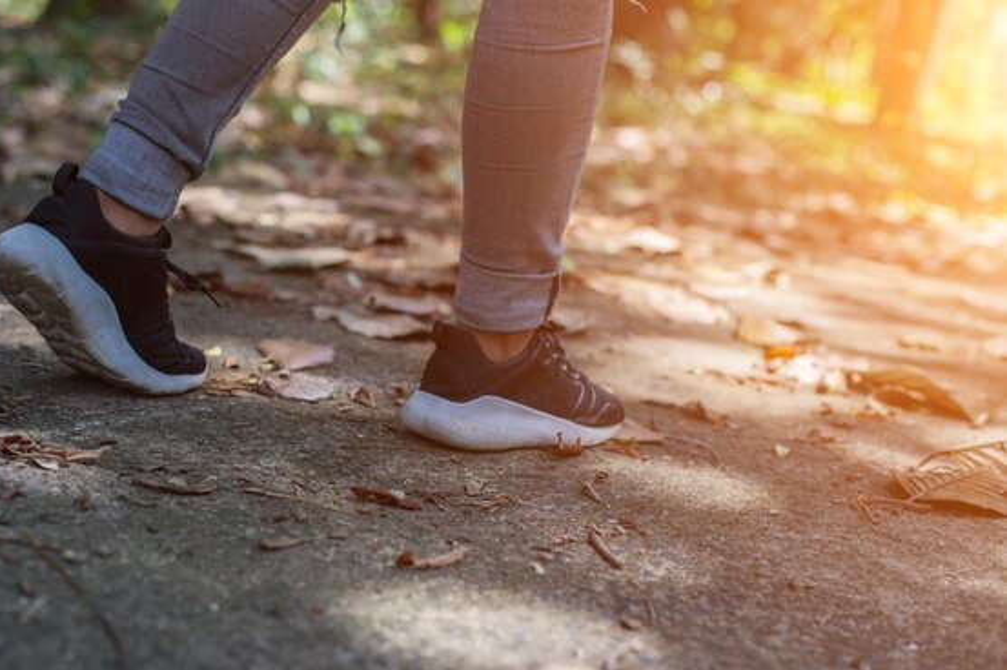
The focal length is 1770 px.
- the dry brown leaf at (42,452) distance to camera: 1.83 meters
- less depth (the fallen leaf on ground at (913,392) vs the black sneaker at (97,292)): the black sneaker
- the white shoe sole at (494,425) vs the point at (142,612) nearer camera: the point at (142,612)
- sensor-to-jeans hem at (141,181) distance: 1.95 meters
